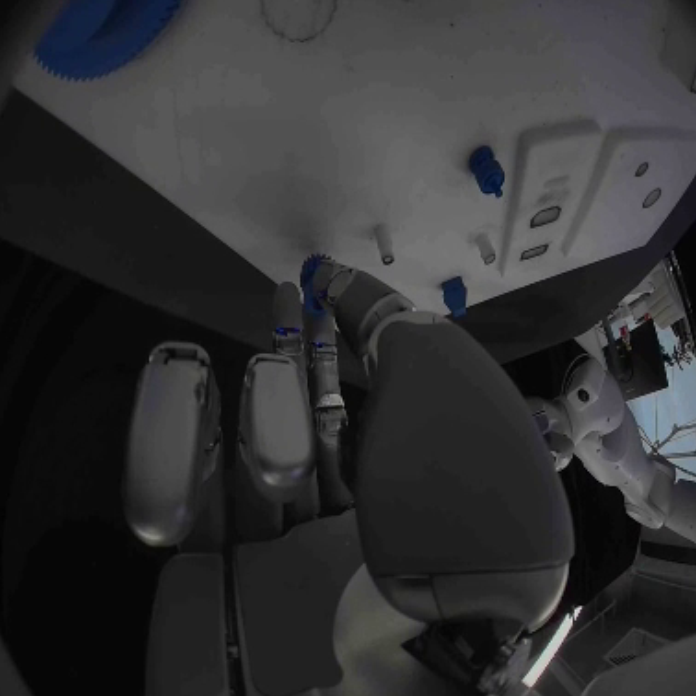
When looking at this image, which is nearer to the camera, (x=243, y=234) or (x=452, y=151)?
(x=452, y=151)

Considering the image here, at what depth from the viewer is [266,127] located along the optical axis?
0.270 ft

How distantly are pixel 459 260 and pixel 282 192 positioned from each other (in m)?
0.14

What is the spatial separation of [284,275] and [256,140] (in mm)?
83

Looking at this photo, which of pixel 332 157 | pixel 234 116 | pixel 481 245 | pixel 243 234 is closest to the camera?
pixel 234 116

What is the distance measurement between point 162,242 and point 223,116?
7.6 cm

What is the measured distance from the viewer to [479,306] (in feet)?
0.87

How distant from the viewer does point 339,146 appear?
0.10 m

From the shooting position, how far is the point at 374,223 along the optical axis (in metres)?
0.14

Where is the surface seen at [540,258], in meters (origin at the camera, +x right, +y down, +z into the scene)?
(0.170, -0.067, 0.175)

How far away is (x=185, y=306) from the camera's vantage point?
0.17m

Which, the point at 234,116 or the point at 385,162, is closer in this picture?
the point at 234,116

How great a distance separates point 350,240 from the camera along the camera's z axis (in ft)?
0.48

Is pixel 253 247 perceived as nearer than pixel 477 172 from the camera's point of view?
No

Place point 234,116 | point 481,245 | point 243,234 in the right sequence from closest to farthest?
point 234,116, point 243,234, point 481,245

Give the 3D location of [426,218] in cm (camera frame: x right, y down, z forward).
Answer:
(4.8, -6.5, 14.0)

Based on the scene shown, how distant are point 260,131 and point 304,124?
0.02m

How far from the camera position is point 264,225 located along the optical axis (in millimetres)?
124

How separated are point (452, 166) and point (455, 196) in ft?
0.06

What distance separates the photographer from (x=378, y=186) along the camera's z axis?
0.385 ft

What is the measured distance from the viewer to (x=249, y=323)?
8.47 inches

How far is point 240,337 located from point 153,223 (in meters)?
0.14

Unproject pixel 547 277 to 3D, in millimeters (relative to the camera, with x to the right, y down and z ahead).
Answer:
(215, -66, 211)
